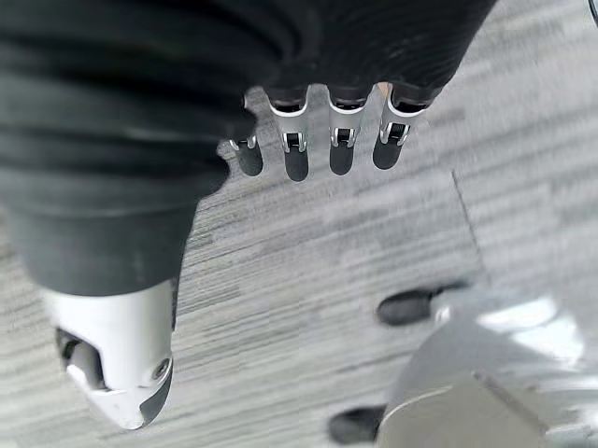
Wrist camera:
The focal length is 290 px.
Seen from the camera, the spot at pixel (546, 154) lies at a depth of 51.1 cm.
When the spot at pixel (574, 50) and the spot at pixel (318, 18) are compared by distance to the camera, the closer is the spot at pixel (318, 18).
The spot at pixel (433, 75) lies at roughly 8.6 cm from the camera.
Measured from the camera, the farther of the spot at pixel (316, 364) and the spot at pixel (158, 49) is the spot at pixel (316, 364).
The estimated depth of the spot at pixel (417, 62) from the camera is 7.9 cm.
